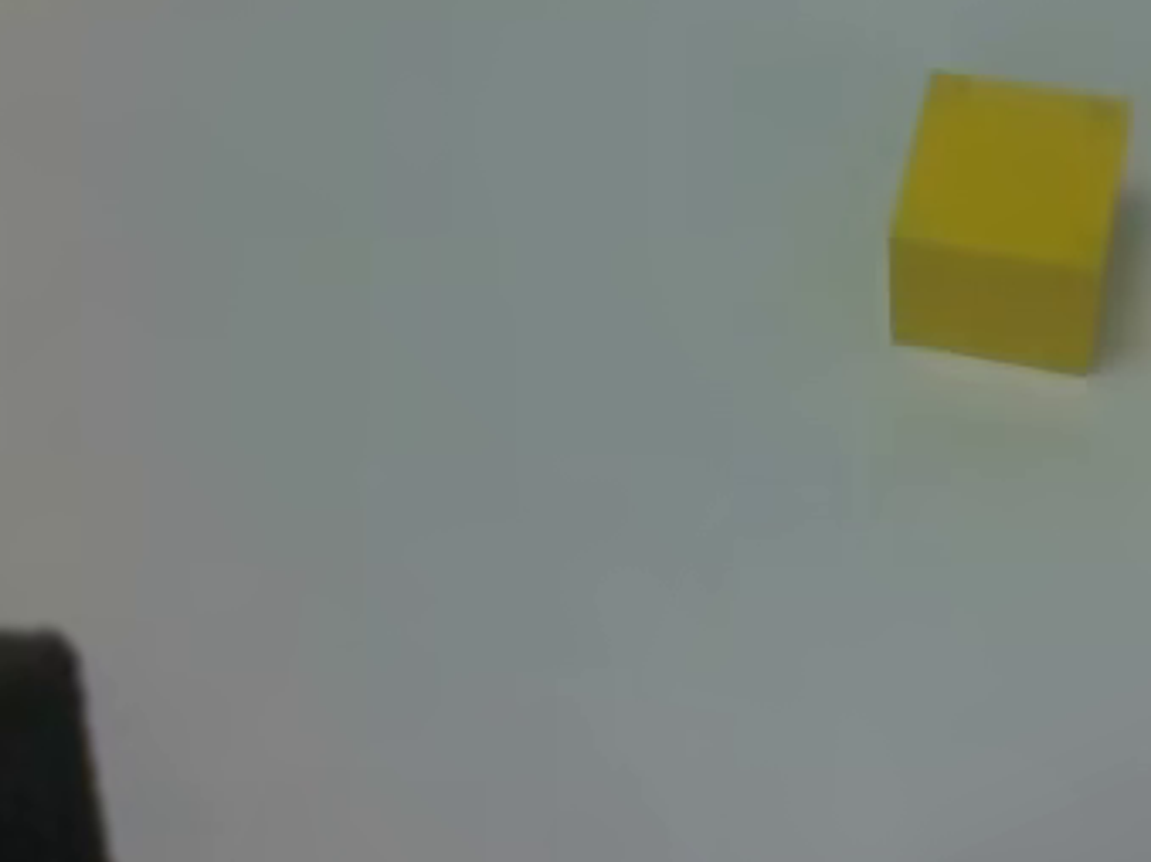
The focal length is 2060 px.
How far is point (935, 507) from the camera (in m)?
0.391
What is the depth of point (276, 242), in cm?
43.8
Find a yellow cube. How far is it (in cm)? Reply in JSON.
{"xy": [1016, 167], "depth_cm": 39.6}
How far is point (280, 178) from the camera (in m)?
0.449
